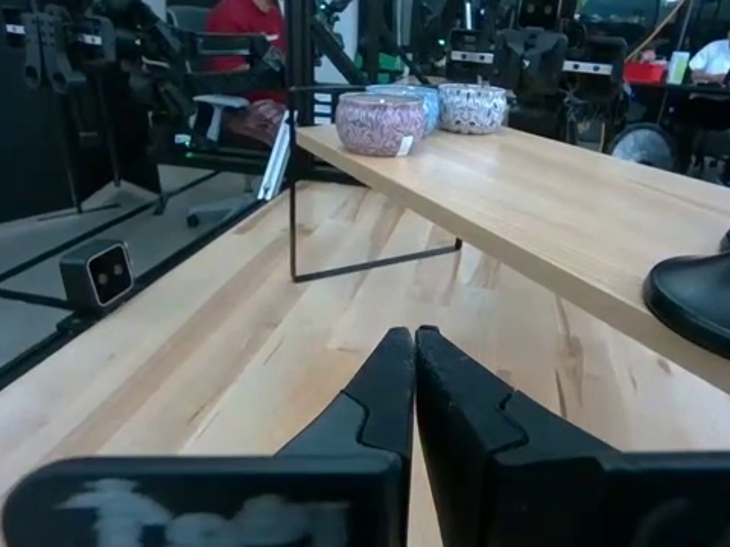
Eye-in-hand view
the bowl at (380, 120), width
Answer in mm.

Roughly 40 millimeters

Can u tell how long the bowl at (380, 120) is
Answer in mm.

Roughly 60 millimeters

